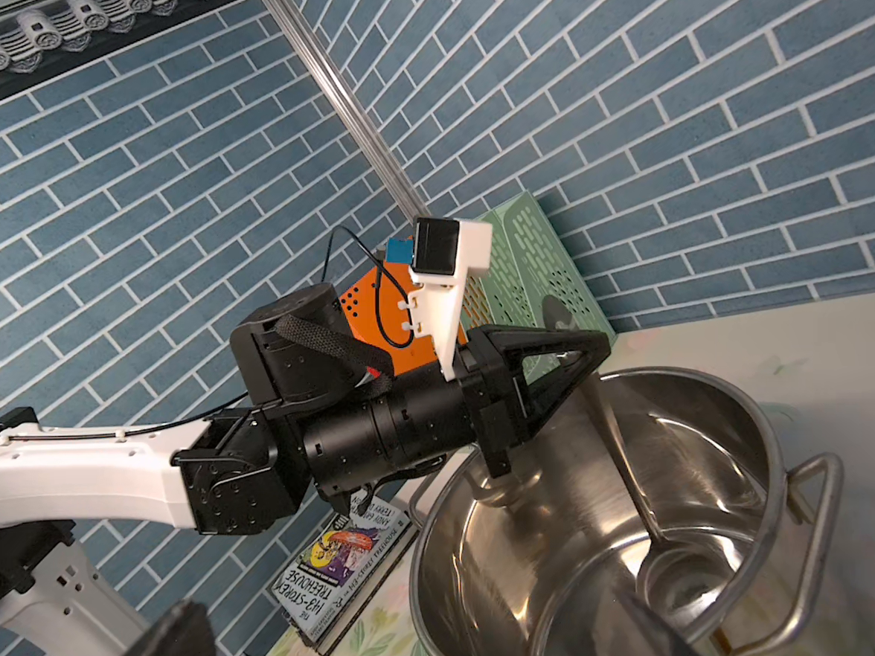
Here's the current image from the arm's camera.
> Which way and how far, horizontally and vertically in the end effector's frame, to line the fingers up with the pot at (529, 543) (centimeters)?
right by 12.8 centimeters and down by 29.3 centimeters
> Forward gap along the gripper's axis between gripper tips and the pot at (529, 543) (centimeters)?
27.9 centimeters
